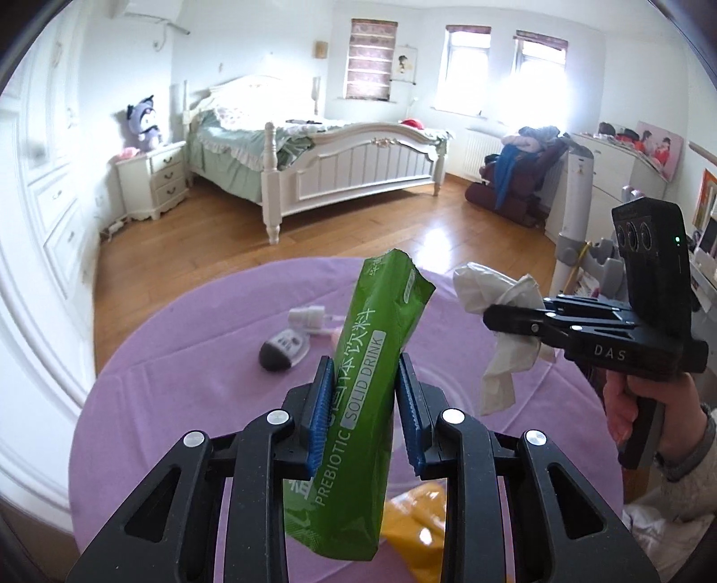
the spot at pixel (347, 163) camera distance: 1668 mm
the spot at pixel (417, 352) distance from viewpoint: 280 mm
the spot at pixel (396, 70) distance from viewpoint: 2958 mm
